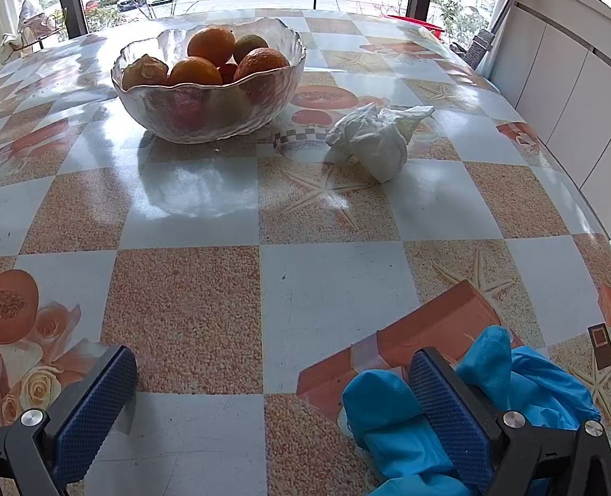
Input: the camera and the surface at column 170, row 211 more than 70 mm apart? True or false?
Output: true
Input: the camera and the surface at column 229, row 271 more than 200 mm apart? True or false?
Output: false
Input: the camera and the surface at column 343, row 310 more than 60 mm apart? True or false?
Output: true
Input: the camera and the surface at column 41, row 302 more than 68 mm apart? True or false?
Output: true
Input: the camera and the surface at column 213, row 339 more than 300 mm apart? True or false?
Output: false
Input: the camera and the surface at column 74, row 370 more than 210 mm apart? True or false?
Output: false
